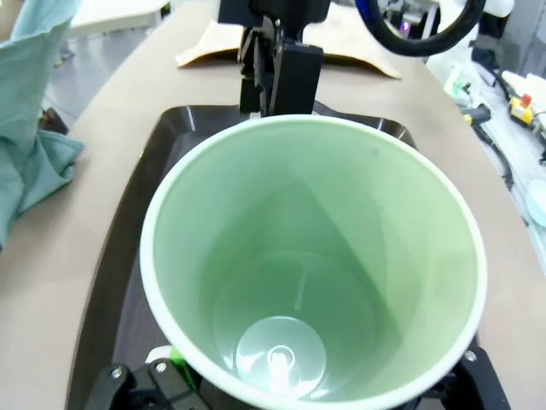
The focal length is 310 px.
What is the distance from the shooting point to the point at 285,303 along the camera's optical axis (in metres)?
0.17

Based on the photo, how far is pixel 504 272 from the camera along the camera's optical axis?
0.822 feet

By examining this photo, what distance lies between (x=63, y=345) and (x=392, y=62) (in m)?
0.66

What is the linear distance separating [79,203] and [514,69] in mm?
3568

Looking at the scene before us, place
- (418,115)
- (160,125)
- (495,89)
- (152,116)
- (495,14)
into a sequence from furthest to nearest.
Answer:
1. (495,89)
2. (495,14)
3. (418,115)
4. (152,116)
5. (160,125)

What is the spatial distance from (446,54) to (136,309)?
0.92m

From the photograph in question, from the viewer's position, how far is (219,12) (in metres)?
0.19

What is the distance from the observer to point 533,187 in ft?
1.59

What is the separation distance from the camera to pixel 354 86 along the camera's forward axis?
446 millimetres

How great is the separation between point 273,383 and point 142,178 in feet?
0.70

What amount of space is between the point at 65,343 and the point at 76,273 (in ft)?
0.21

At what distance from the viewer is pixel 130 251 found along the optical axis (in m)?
0.23

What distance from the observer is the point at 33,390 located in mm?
156

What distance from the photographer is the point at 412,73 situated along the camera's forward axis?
512 mm

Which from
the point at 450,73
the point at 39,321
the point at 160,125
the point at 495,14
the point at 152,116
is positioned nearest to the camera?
the point at 39,321

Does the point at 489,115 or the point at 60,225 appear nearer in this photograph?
the point at 60,225

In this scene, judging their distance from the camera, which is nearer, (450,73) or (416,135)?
(416,135)

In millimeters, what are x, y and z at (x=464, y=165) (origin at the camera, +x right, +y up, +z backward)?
(250, 58, -350)

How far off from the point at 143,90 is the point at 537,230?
770mm

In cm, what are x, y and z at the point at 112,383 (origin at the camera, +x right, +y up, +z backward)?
(-5.1, -5.5, -7.8)

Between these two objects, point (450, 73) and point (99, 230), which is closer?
point (99, 230)

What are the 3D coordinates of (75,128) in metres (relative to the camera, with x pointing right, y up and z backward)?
(-0.267, 0.110, -0.351)

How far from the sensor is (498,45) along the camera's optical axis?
78.46 inches
